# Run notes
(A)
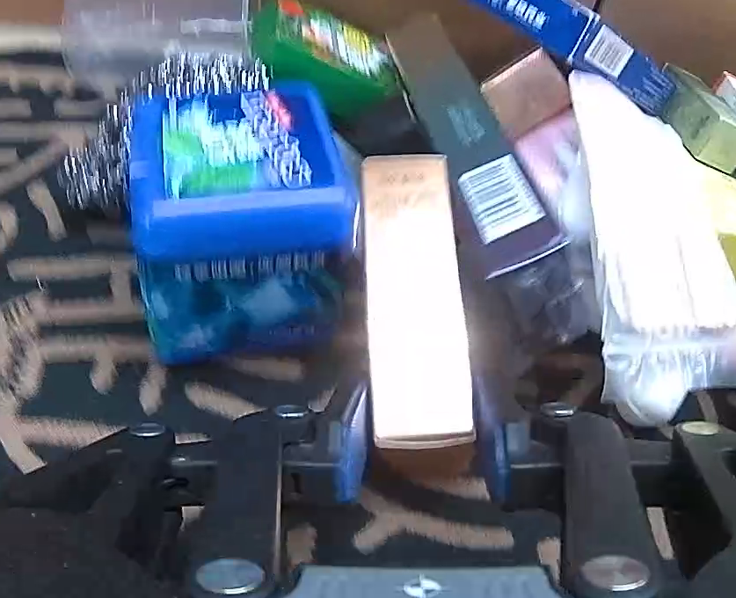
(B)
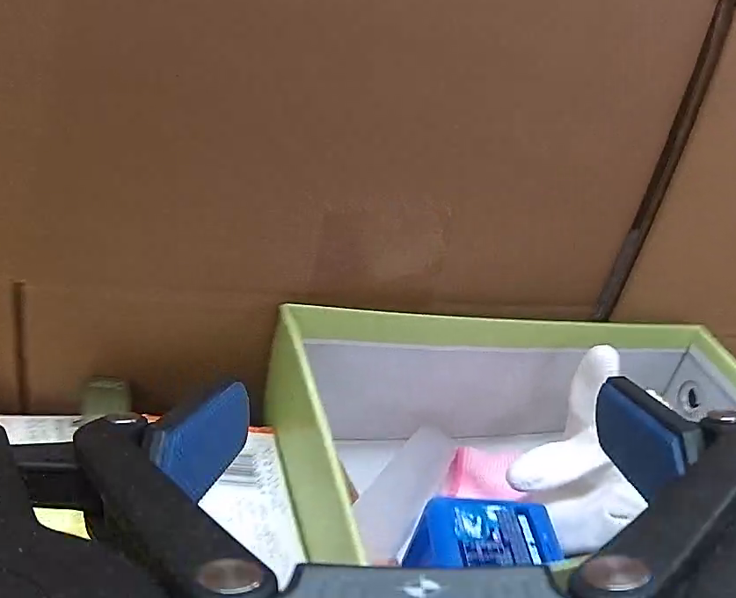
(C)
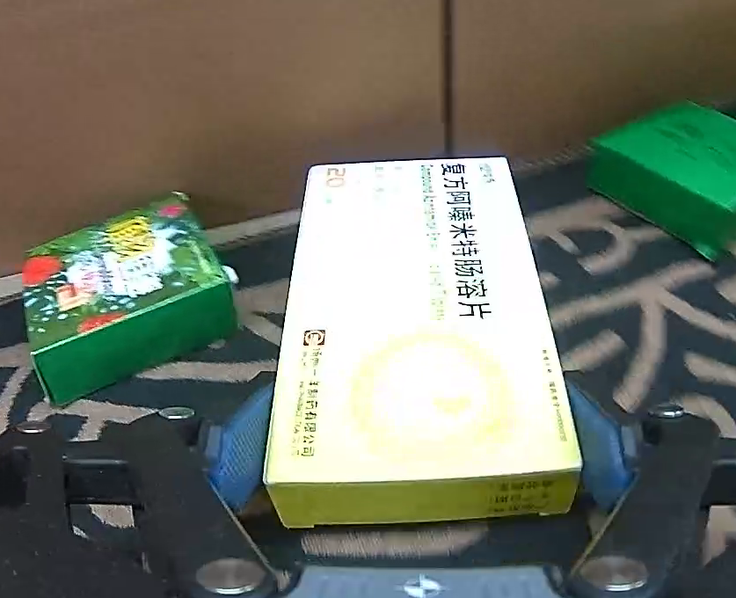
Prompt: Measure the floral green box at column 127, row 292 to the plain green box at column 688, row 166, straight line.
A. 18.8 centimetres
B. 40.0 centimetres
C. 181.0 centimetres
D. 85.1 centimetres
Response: A

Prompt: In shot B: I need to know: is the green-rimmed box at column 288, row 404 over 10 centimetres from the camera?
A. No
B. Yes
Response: B

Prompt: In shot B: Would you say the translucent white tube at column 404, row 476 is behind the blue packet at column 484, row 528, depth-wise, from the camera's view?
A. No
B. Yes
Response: B

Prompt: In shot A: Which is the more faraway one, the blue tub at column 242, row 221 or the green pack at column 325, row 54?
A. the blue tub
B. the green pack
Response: B

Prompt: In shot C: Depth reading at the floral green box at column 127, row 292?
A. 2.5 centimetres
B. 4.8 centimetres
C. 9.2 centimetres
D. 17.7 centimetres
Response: D

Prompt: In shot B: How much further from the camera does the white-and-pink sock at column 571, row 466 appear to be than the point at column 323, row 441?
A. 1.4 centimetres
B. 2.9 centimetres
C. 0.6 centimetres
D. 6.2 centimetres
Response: D

